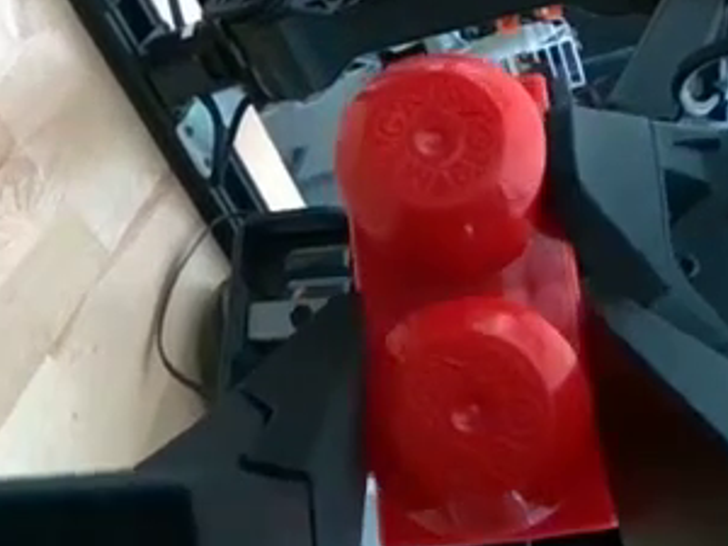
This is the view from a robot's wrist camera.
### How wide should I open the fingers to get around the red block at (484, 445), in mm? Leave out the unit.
27

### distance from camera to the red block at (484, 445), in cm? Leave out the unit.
8.4

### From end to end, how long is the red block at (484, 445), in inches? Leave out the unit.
2.2

